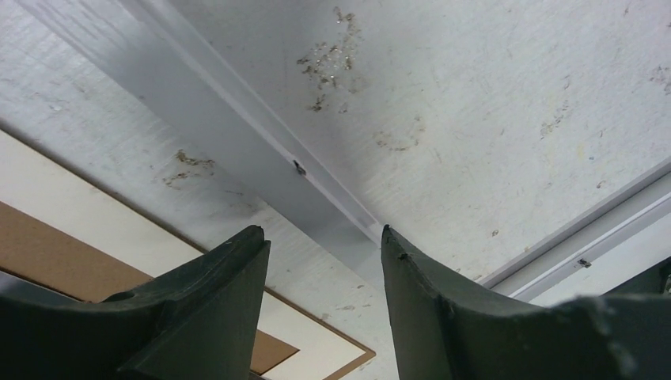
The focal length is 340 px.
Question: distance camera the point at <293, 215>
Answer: 14.7 cm

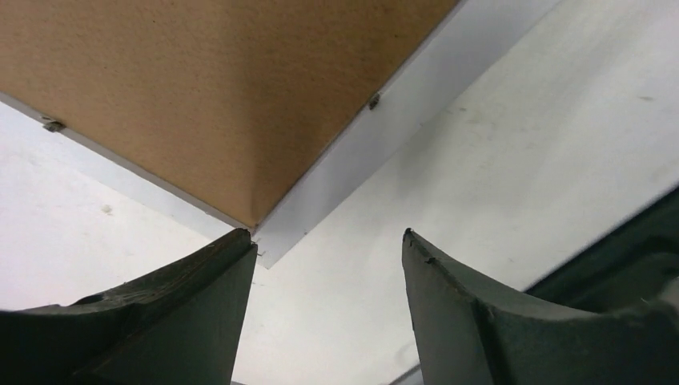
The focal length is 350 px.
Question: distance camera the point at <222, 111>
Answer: 13.8 cm

